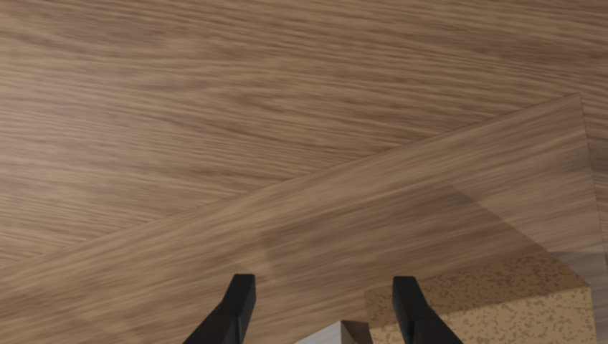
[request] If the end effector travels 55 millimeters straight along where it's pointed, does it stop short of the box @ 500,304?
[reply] yes
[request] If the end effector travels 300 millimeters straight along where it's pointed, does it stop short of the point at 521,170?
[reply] no
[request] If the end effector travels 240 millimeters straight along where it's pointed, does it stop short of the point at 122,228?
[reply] no
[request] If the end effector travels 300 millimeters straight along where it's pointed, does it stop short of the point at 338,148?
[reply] no
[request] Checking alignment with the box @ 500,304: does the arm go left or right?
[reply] right
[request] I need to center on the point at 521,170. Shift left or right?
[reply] right
